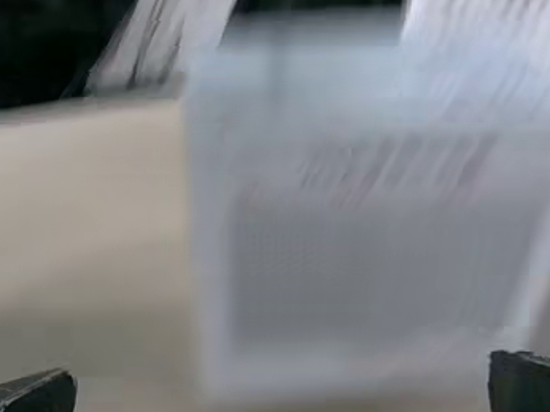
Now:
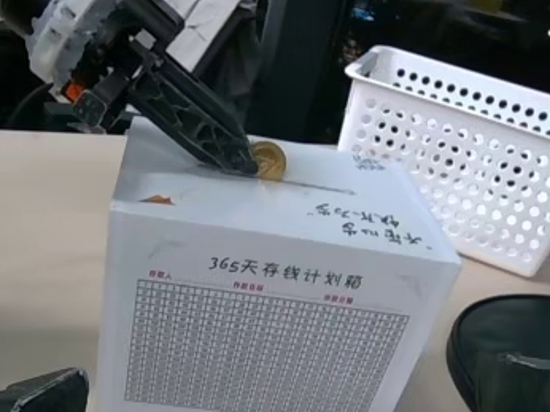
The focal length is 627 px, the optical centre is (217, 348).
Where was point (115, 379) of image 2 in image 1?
[213, 336]
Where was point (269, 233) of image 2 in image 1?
[365, 131]
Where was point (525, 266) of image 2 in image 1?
out of view
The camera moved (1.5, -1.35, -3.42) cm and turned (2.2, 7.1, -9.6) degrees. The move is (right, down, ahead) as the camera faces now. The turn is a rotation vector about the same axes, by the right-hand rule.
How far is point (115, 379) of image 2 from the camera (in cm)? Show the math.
Match in image 1: (213, 336)
Lens distortion: small
With the camera's turn undone = (213, 336) rotated by (-2.2, -7.1, 9.6) degrees = (135, 353)
Disparity in y = 353 − 379 = -26 px
Pixels from centre = 353 − 348 = 5 px
Depth = (focal length × move down − pixels from centre × move ahead) / disparity = (627 × (-1.35) − 5 × (-3.42)) / (-26) = (-846.45 − (-17.1)) / (-26) = -829.35 / (-26) = 31.9 cm
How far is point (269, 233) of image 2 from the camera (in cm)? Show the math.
Match in image 1: (365, 131)
Lens distortion: small
With the camera's turn undone = (365, 131) rotated by (-2.2, -7.1, 9.6) degrees = (315, 183)
Disparity in y = 183 − 233 = -50 px
Pixels from centre = 183 − 348 = -165 px
Depth = (focal length × move down − pixels from centre × move ahead) / disparity = (627 × (-1.35) − (-165) × (-3.42)) / (-50) = (-846.45 − 564.3) / (-50) = -1410.75 / (-50) = 28.2 cm
